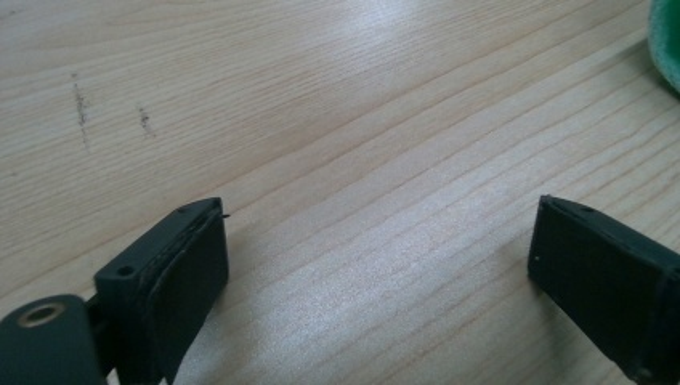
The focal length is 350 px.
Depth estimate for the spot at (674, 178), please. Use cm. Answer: 11.0 centimeters
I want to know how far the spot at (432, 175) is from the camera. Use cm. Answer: 11.3 centimeters
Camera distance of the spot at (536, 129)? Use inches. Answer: 4.7 inches
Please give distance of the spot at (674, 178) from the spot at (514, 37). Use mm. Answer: 76 millimeters
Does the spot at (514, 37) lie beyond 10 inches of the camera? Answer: no
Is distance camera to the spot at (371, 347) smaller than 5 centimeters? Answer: no
